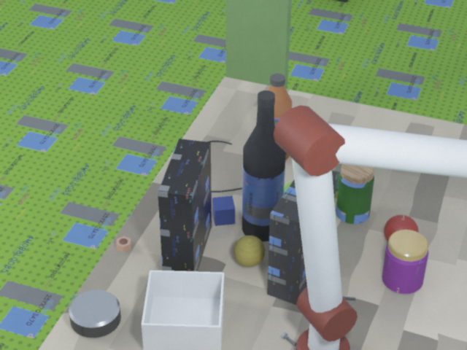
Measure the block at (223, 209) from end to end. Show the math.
Real size: about 5.2 cm
Opposite edges: (222, 197), (225, 224)
Size in pixels = sqrt((225 - 222)^2 + (224 - 197)^2) = 27 px
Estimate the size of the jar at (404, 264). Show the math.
Real size: about 11.0 cm
Opposite edges: (400, 293), (410, 230)
Size in pixels = sqrt((410 - 400)^2 + (293 - 230)^2) = 64 px
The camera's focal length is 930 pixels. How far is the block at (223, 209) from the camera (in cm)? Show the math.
Depth = focal length * real size / size in pixels = 930 * 5.2 / 27 = 179.1 cm
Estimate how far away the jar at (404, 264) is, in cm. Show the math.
Depth = focal length * real size / size in pixels = 930 * 11.0 / 64 = 159.8 cm
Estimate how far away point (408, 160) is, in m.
1.205
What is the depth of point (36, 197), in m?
3.153
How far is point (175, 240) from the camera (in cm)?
158.8
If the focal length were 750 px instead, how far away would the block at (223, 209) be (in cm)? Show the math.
Depth = focal length * real size / size in pixels = 750 * 5.2 / 27 = 144.4 cm
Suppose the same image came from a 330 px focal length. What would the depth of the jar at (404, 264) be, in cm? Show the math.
Depth = focal length * real size / size in pixels = 330 * 11.0 / 64 = 56.7 cm
